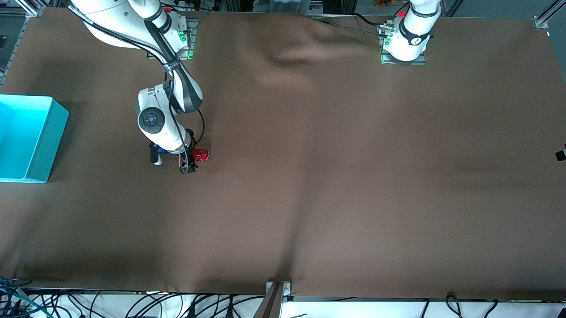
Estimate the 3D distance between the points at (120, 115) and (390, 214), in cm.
111.5
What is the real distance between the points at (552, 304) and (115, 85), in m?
1.808
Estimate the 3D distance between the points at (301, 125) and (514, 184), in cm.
82.3
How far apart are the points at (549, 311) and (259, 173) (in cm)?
108.0
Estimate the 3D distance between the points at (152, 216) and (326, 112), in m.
0.770
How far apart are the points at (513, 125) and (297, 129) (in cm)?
85.9
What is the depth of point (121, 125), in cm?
114.8
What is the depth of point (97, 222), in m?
1.027
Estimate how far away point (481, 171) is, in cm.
108.9
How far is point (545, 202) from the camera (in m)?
1.059
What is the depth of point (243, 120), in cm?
115.9
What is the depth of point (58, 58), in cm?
125.6
